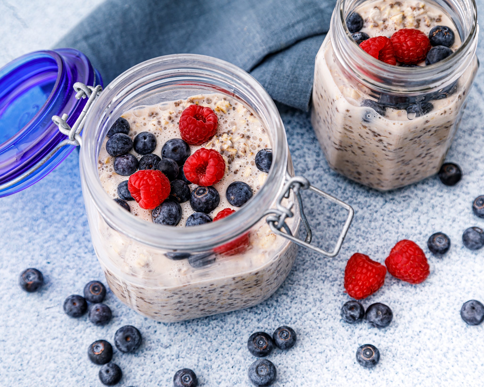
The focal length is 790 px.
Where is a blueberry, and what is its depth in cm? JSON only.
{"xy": [204, 199], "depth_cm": 35.0}
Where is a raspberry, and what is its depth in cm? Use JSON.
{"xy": [363, 276], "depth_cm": 40.7}
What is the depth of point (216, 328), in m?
0.42
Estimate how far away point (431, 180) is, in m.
0.44
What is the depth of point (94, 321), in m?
0.42
